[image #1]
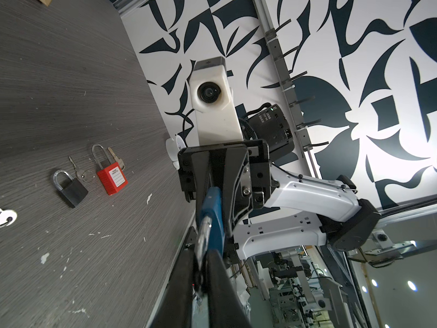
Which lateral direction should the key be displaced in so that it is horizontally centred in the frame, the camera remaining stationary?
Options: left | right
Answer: right
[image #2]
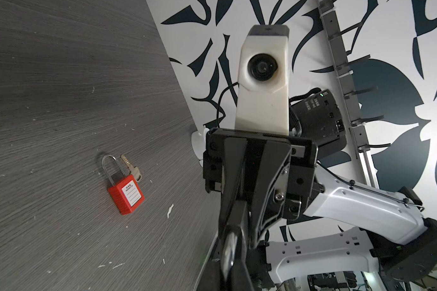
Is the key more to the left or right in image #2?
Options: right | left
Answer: left
